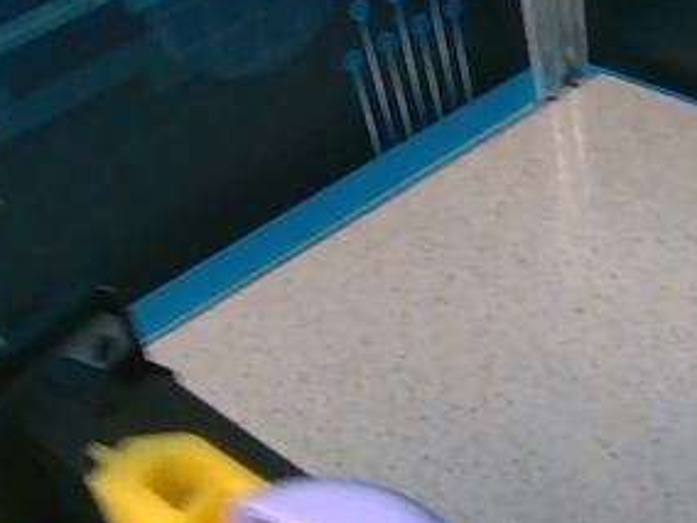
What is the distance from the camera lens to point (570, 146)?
82.7cm

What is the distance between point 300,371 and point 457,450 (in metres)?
0.141

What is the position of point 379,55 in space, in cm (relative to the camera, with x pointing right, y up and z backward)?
(2.7, 18.1, -86.5)

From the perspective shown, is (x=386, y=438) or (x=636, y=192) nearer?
(x=386, y=438)

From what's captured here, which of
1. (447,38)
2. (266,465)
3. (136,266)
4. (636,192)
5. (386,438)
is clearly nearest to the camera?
(266,465)

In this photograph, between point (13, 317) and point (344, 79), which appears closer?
point (13, 317)

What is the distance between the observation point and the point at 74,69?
0.716 m

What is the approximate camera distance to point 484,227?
0.763 meters

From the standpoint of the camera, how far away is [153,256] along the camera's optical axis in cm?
81.4

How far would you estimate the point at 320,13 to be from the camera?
0.815 m

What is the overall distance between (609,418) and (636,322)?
8.8cm

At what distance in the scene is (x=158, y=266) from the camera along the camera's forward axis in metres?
0.820

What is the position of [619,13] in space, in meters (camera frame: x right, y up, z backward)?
(0.245, 0.223, -0.892)

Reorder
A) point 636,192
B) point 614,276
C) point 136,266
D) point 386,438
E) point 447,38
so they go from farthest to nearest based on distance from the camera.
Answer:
point 447,38 > point 136,266 > point 636,192 > point 614,276 > point 386,438

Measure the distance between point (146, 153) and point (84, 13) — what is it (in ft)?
0.393

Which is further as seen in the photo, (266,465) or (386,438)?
(386,438)

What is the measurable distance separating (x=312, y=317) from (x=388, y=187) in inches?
7.12

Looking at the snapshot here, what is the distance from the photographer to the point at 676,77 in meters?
0.871

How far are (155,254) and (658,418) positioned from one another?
1.430 ft

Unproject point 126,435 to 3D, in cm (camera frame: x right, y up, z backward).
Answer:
(-4.0, -3.1, -16.9)

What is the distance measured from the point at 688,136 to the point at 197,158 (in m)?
0.402

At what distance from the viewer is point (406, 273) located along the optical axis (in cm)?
74.1

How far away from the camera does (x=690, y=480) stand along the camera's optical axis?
20.84 inches
